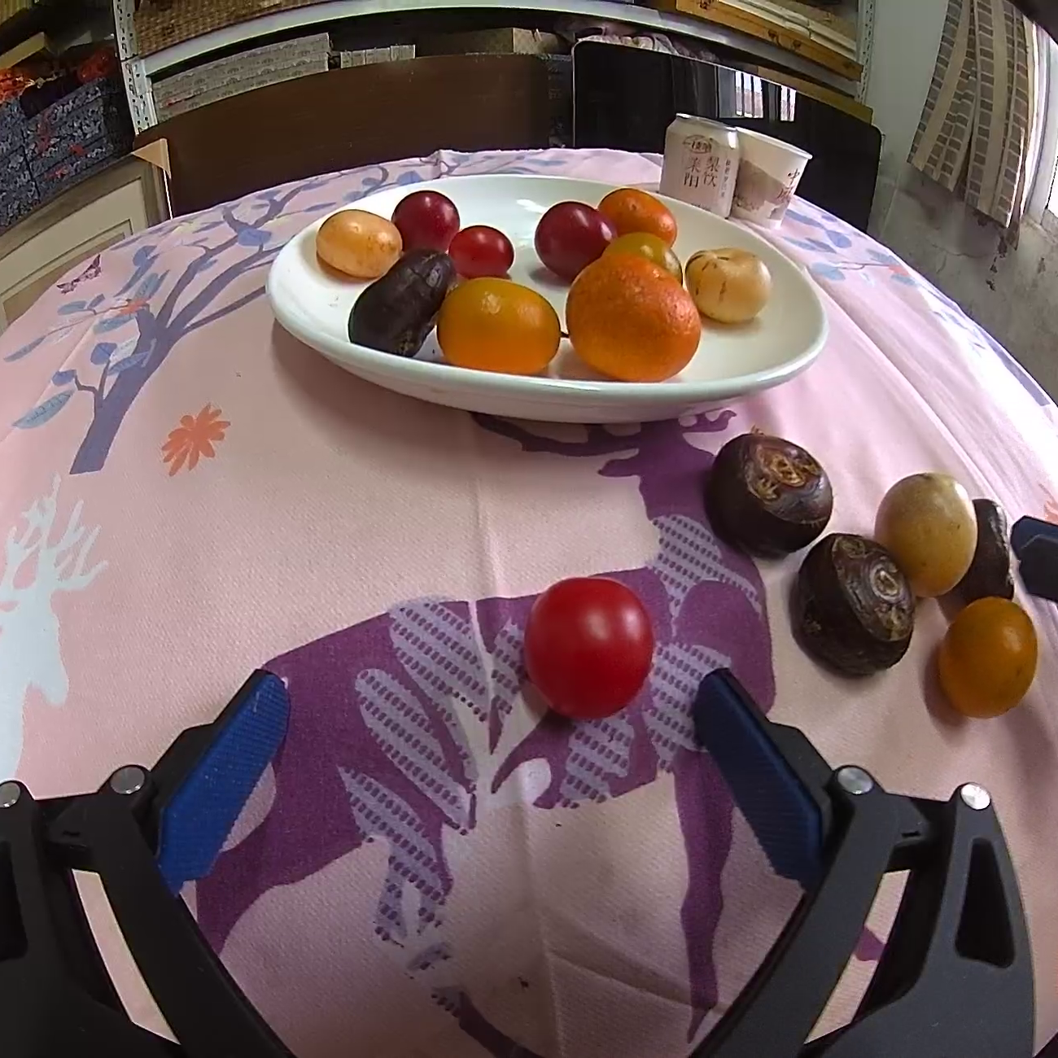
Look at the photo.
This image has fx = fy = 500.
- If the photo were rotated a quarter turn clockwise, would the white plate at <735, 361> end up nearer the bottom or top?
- Bottom
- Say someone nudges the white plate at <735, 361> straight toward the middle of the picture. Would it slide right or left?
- Left
